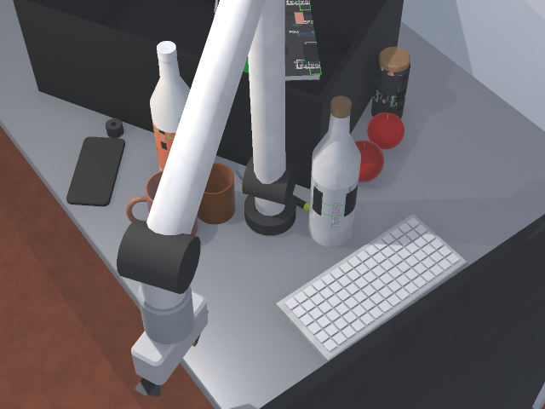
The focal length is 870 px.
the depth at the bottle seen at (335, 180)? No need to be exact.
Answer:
1.3 metres
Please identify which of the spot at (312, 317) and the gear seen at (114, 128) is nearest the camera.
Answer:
The spot at (312, 317)
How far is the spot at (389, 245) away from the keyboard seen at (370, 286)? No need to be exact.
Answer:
0.1 metres
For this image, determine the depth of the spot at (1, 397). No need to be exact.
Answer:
2.3 metres
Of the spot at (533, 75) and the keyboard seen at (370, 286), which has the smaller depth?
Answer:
The keyboard seen at (370, 286)
